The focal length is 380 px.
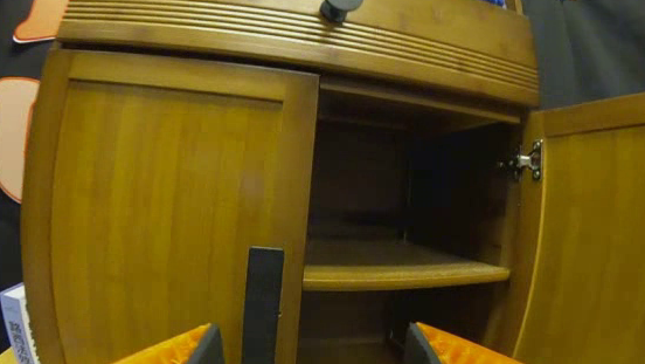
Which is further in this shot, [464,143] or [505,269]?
[464,143]

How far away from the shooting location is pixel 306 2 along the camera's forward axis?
1.123 ft

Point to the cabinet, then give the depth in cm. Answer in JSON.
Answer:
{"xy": [297, 31], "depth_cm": 33.8}

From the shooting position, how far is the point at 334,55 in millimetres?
344

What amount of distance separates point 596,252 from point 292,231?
0.31 metres

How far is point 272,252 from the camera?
316 millimetres

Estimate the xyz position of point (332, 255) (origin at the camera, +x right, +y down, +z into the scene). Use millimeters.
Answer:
(14, 115, 504)

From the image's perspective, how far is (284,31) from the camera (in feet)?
1.10

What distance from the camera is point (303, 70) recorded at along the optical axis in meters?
0.35

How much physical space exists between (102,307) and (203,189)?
17.6cm

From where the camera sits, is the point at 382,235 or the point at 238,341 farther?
the point at 382,235

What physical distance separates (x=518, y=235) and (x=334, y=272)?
0.751 feet

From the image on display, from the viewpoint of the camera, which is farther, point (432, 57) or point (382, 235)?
point (382, 235)

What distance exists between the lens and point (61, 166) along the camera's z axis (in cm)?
29.1

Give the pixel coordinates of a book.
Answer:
(18, 329)

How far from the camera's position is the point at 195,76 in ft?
1.05

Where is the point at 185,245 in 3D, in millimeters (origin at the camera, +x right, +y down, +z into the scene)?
(-126, 68, 326)

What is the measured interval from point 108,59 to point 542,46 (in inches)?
46.66

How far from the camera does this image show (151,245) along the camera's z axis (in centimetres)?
31.8
